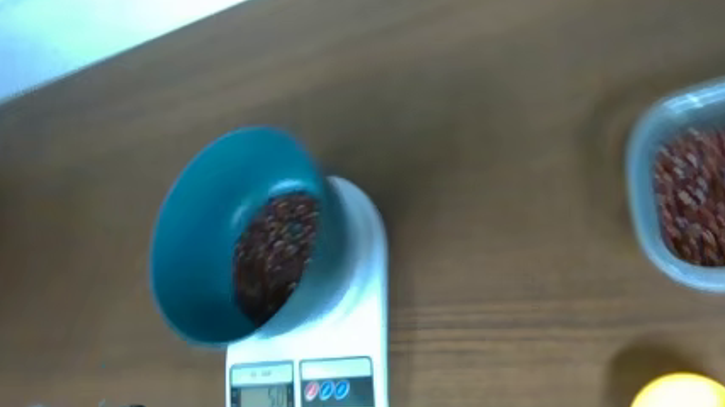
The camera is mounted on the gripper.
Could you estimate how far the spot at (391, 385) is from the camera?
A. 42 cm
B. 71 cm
A
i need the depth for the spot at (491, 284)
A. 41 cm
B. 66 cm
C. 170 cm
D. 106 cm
A
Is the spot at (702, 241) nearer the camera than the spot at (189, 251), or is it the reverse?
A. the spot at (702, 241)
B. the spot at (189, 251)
A
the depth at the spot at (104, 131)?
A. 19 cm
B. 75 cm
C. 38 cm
B
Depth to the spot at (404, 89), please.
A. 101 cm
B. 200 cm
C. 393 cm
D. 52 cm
D
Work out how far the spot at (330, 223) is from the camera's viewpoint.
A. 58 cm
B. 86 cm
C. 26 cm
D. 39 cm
D
